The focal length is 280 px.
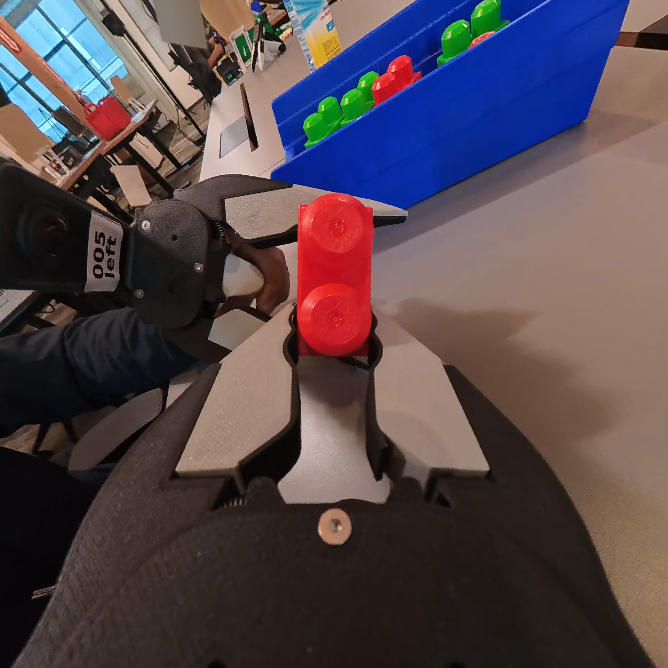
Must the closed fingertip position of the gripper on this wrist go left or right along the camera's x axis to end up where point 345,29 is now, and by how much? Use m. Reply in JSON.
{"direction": "right", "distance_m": 0.036}

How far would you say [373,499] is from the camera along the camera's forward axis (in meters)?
0.170

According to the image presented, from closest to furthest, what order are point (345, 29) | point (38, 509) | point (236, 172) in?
1. point (38, 509)
2. point (236, 172)
3. point (345, 29)

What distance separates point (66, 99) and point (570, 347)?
18.585 ft

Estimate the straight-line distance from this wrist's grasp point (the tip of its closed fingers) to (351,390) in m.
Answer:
0.086

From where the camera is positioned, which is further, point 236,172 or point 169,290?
point 236,172

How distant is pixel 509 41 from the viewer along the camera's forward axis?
19.4 cm

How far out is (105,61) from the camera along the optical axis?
4.517 meters

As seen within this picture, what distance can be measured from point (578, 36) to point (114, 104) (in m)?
4.813

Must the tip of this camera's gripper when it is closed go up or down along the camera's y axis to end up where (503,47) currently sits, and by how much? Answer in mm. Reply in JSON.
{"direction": "up", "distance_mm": 186}

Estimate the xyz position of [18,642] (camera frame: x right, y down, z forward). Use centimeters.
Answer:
(-26.2, 25.6, 23.2)

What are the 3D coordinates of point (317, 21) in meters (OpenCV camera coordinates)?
(-0.036, -0.662, 0.593)

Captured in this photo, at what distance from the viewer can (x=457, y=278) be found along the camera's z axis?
225 mm

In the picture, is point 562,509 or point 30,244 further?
point 30,244

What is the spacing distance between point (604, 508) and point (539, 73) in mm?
293

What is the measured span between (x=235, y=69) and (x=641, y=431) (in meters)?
2.395

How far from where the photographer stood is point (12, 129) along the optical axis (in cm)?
162.0

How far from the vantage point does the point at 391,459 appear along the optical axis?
0.229 feet

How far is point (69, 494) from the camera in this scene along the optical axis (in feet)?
1.076

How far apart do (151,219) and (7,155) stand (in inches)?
240.47

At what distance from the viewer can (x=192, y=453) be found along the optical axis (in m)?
0.066

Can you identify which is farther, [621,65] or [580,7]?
[621,65]

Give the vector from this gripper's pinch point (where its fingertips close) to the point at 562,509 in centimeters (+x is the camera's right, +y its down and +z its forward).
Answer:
(4.6, 5.0, -9.6)

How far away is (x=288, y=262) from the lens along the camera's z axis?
13.55 inches

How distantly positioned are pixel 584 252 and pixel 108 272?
0.298 m

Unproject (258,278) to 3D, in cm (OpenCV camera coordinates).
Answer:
(-5.1, -3.8, 19.2)

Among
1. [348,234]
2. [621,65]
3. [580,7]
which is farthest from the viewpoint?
[621,65]
